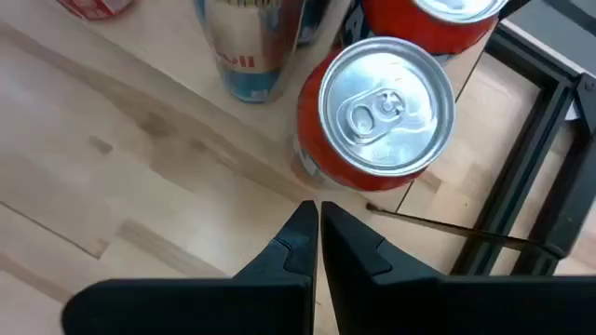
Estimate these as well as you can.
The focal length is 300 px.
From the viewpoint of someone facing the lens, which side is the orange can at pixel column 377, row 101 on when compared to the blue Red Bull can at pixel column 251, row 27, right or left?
Left.

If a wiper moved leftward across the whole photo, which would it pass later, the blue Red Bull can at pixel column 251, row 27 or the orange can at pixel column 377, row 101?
The blue Red Bull can.

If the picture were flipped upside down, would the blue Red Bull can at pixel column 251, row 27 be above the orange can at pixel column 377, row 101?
No.

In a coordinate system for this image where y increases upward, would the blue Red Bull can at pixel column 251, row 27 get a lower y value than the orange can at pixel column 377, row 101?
No.

